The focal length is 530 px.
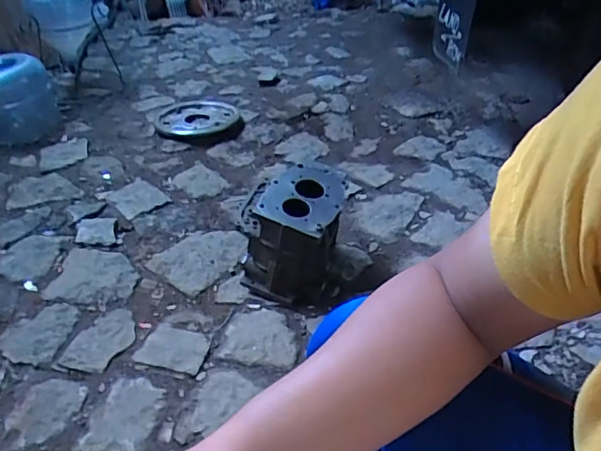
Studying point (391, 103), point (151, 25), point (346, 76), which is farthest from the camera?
point (151, 25)

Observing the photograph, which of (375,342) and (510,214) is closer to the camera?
(510,214)

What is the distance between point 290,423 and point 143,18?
2.406 meters

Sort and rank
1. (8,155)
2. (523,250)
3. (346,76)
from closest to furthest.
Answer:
1. (523,250)
2. (8,155)
3. (346,76)

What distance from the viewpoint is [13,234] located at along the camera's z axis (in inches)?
52.06

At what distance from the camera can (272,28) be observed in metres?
2.481

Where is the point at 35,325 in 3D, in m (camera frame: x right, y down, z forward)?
(-0.555, 0.210, 1.107)

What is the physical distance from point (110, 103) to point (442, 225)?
1.196 metres

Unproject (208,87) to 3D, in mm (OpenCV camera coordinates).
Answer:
(-352, -525, 2021)

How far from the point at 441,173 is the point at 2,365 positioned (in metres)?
1.222

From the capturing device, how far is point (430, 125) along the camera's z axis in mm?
1832

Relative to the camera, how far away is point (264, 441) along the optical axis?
0.344m

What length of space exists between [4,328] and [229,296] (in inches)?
18.49

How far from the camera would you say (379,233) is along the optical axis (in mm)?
1404

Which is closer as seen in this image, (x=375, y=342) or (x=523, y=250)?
(x=523, y=250)

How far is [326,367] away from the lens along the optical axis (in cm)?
39.4

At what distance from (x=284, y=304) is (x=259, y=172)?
21.97 inches

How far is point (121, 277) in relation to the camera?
4.016 ft

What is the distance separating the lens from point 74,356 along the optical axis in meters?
1.062

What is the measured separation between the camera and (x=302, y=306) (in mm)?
1199

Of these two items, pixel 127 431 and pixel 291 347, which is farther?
pixel 291 347

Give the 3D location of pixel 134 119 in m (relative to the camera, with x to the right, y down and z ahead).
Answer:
(-0.562, -0.357, 1.785)

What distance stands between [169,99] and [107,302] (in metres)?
0.968
